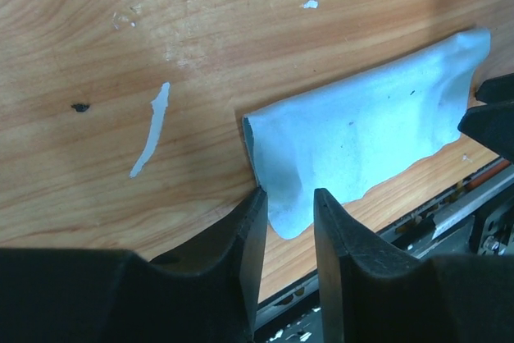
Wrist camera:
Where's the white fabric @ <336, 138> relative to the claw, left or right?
right
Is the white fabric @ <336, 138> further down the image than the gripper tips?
no
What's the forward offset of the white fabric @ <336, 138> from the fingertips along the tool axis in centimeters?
2.6
